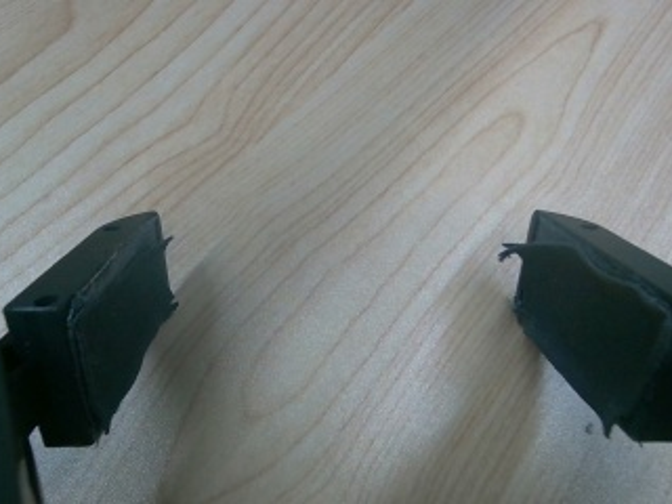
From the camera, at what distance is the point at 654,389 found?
0.225ft

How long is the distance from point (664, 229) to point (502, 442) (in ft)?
0.23

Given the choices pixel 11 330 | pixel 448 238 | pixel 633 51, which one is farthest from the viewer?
pixel 633 51

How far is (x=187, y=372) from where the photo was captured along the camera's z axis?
9.6 cm

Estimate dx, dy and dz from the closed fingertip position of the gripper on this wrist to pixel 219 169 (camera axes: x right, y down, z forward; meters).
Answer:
(-0.035, -0.028, 0.003)

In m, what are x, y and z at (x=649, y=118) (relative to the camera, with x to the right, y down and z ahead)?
(0.087, -0.037, 0.130)

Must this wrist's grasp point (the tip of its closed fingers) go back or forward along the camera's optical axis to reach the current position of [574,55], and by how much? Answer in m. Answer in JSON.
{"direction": "forward", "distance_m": 0.025}

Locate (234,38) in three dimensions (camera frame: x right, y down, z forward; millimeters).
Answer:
(-30, -63, 133)

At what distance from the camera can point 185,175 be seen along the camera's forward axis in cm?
11.5

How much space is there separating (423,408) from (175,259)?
65 millimetres

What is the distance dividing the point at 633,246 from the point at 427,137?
0.194 ft

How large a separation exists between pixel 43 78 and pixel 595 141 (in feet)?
0.51

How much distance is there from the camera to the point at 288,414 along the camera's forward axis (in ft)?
0.31

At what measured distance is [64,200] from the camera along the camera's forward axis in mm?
110

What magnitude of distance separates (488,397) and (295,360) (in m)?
0.04

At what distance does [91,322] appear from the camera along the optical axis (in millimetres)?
65

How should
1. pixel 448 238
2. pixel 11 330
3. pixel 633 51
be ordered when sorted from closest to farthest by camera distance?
pixel 11 330 < pixel 448 238 < pixel 633 51

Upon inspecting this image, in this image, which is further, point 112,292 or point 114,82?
point 114,82

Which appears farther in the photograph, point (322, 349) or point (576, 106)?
point (576, 106)

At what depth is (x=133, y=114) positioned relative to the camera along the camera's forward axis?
0.398ft

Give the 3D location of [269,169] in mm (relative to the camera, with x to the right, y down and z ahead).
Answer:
(-17, -21, 117)

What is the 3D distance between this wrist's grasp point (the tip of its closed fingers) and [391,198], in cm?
2.2

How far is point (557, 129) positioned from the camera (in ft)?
0.42

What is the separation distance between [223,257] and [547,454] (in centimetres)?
8.1

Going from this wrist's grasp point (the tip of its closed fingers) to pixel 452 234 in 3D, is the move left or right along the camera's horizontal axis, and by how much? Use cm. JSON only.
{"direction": "right", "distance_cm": 2.4}

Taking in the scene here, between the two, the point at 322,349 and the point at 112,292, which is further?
the point at 322,349

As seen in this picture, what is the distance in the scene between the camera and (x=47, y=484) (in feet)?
0.28
